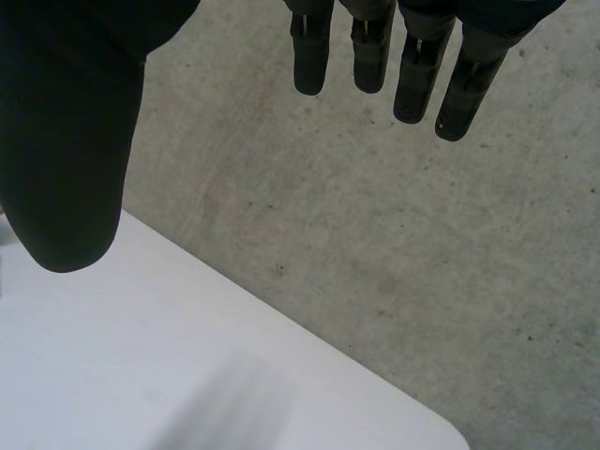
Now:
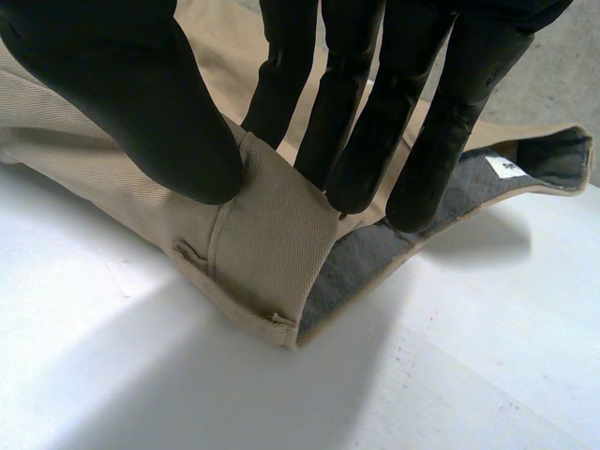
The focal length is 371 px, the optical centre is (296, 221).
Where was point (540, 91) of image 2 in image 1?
[312, 281]
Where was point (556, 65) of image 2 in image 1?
[322, 263]
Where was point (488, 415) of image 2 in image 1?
out of view
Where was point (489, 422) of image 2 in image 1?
out of view
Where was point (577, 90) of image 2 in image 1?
[337, 284]
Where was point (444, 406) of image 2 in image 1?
out of view
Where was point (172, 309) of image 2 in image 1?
out of view
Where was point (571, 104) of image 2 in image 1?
[333, 294]
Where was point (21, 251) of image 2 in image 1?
out of view
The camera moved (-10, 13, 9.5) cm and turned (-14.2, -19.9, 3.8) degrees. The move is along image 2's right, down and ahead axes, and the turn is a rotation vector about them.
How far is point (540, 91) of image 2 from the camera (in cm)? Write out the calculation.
Same point in image 1: (312, 281)
Lens distortion: small
With the camera's turn undone = (312, 281) rotated by (14.2, 19.9, -3.8) degrees = (450, 183)
Parallax in y = 183 - 91 = 92 px
Pixels from centre = 183 - 221 = -38 px
Depth = (focal length · move down - pixels from centre · move ahead) / parallax = (371 · 13 - (-38) · 9.5) / 92 = (4823 - (-361)) / 92 = 5184 / 92 = 56.3 cm
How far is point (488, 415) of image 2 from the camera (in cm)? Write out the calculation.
Same point in image 1: out of view, so can't triangulate
Depth by eye ≈ 16.6 cm
